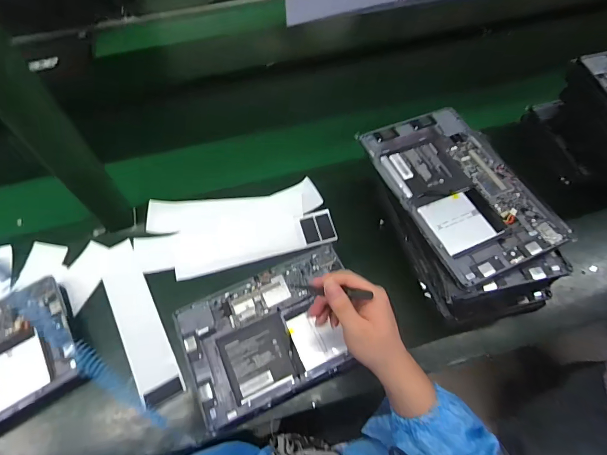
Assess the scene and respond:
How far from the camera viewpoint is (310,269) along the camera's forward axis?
539 mm

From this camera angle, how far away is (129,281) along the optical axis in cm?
56.3

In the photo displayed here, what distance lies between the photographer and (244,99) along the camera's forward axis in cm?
86.6

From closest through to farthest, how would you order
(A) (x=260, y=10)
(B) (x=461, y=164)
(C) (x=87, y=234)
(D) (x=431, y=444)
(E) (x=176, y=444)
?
(D) (x=431, y=444) < (E) (x=176, y=444) < (B) (x=461, y=164) < (C) (x=87, y=234) < (A) (x=260, y=10)

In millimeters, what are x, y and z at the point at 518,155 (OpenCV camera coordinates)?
(432, -146, 711)

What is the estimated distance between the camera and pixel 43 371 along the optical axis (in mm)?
477

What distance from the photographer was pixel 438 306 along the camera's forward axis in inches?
18.70

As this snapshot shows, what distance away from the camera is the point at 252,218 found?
24.84 inches

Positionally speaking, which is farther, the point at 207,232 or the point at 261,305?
the point at 207,232

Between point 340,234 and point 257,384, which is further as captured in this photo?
point 340,234

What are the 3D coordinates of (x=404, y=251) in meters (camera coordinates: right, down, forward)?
(0.155, 0.037, 0.540)

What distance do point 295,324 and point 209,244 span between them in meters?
0.202

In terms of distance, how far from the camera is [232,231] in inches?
24.62

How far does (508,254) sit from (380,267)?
20.3 centimetres

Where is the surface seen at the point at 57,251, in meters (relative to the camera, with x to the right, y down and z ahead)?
(-0.408, 0.039, 0.586)

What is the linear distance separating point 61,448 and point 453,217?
0.584m

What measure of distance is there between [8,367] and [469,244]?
62.8cm

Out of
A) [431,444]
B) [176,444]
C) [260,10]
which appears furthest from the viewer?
[260,10]

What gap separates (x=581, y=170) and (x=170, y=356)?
712 millimetres

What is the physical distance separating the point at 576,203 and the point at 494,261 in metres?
0.307

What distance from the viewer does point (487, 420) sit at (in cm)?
100.6

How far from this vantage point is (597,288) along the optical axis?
0.547 m

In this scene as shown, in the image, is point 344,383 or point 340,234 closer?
point 344,383
